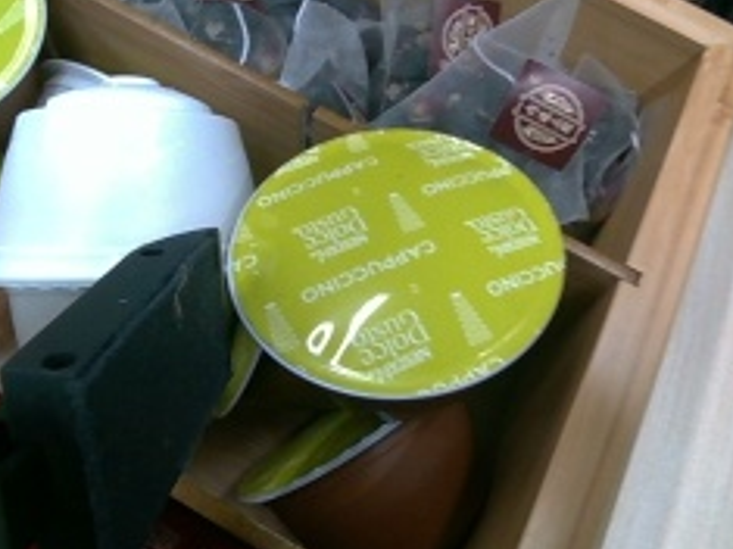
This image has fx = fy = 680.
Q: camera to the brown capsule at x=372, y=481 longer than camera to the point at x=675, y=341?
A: No
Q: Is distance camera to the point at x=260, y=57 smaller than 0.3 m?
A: Yes
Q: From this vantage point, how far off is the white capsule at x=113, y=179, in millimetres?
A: 111 mm
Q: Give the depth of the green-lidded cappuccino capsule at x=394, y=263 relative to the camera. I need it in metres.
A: 0.107 m
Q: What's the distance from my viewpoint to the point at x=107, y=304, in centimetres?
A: 7.5 cm
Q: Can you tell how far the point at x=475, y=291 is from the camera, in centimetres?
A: 10.3 cm
